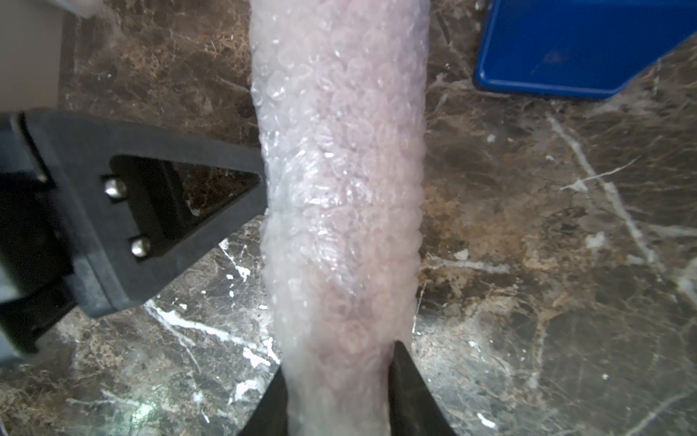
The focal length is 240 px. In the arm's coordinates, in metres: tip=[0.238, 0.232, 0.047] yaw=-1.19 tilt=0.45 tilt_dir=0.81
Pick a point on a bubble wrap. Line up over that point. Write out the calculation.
Bubble wrap: at (339, 53)
Spot straight below the gripper: (365, 304)
Offset right in the image ≈ -0.002 m
Offset up in the image ≈ 0.101 m
Image right, in the arm's axes = (cos(yaw), sin(yaw)) = (cos(-1.19), sin(-1.19)) = (0.372, -0.928)
Image up, in the arm's axes = (-sin(yaw), cos(yaw)) = (0.928, 0.372)
Move = offset right × image right + offset up × image up = -0.002 × (0.372, -0.928) + 0.101 × (0.928, 0.372) = (0.093, 0.039) m
Target = tip + move = (0.238, 0.232) + (0.093, 0.039) = (0.331, 0.271) m
Distance to move = √(0.093² + 0.039²) = 0.101 m
Lined up before the move (within 0.02 m)? 0.101 ≥ 0.02, so no
